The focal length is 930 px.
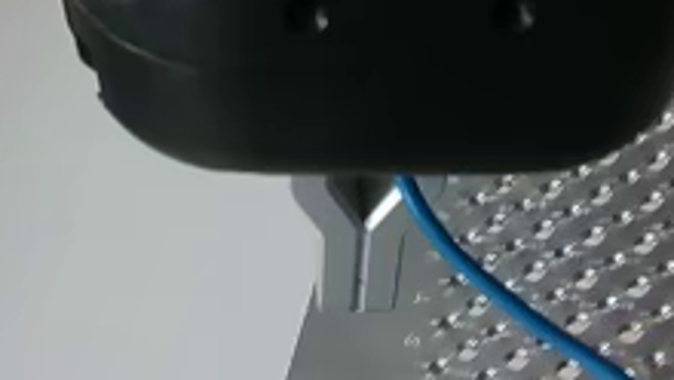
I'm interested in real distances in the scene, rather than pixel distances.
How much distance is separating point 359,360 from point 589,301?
96mm

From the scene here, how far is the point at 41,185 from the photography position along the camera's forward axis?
1039mm

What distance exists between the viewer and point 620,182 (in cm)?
40.3

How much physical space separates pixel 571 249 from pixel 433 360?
74 millimetres

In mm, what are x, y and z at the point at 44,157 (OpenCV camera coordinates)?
(-335, -37, 1054)

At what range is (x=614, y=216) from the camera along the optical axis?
396mm

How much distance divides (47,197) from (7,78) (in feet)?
0.628

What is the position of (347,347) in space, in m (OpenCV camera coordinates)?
(0.005, 0.067, 0.391)

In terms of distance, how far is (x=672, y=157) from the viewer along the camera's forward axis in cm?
40.4

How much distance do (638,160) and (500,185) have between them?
5.8 centimetres

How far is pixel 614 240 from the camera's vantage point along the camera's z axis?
39.1 cm

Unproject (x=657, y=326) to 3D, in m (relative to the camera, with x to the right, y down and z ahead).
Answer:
(0.125, 0.053, 0.369)

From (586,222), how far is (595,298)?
0.035 m

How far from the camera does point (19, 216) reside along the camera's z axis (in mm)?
1037

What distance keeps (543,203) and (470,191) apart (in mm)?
32

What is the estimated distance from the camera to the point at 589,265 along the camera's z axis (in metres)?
0.387

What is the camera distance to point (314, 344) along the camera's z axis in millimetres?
395

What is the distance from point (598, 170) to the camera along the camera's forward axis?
409mm
